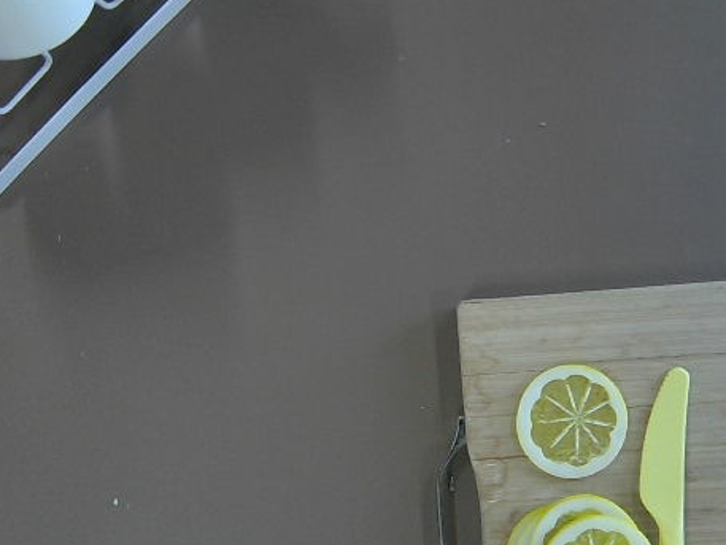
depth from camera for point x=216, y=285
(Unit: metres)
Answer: Estimated at 0.426 m.
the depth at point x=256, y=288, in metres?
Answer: Roughly 0.424 m from the viewpoint.
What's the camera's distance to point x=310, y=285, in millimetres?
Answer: It's roughly 421 mm from the lens.
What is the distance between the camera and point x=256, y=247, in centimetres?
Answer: About 42.7 cm from the camera.
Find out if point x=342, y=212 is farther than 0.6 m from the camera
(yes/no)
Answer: no
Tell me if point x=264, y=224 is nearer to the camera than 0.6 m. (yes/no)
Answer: yes
